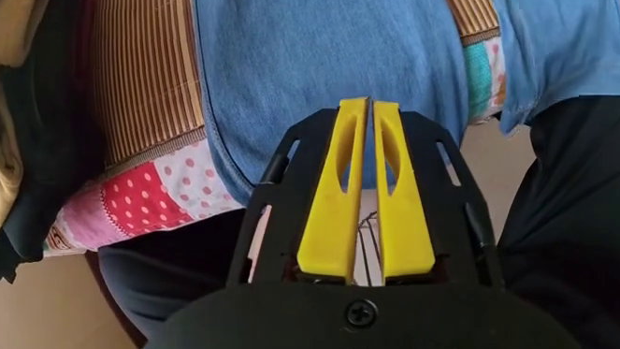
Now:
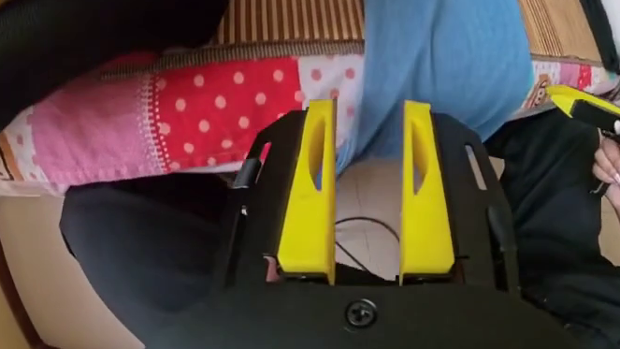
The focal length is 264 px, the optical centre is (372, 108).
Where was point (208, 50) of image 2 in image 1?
[113, 167]
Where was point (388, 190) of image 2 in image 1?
hidden
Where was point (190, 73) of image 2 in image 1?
[111, 183]
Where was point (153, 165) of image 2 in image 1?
[122, 235]
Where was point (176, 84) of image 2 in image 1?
[109, 191]
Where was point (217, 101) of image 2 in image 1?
[128, 199]
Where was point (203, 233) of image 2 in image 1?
[161, 273]
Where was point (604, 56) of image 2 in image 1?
out of view
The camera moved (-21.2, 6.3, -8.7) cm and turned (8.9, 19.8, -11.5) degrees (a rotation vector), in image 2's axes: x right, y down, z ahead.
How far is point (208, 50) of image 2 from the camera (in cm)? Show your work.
Match in image 1: (113, 167)
Lens distortion: too large to triangulate
Estimated depth ~ 16.6 cm
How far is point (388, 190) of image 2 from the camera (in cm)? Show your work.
Match in image 1: hidden, so can't triangulate
Estimated depth ~ 90.4 cm
